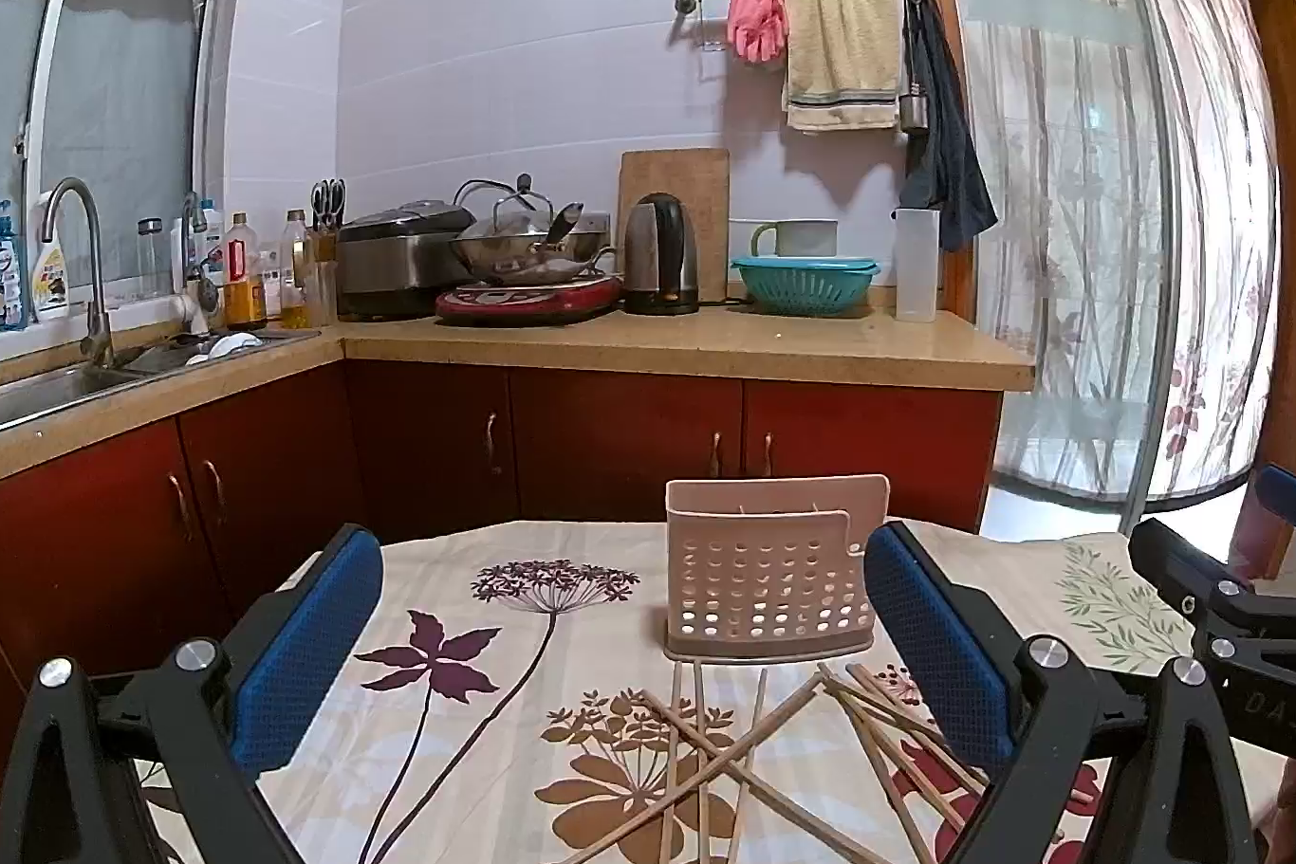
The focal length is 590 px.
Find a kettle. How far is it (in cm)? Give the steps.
Location: (659, 231)
Edges: (624, 253), (696, 253)
Apparent size = 696 - 624 = 72 px
Real size ~ 13.8 cm
Depth = focal length * real size / apparent size = 590 * 13.8 / 72 = 113.1 cm
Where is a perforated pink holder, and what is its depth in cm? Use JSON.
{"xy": [765, 557], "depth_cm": 41.4}
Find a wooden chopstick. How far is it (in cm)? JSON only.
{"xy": [744, 788], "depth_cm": 30.4}
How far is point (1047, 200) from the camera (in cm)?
121.7
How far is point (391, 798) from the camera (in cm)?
28.8
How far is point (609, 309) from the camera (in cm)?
114.9
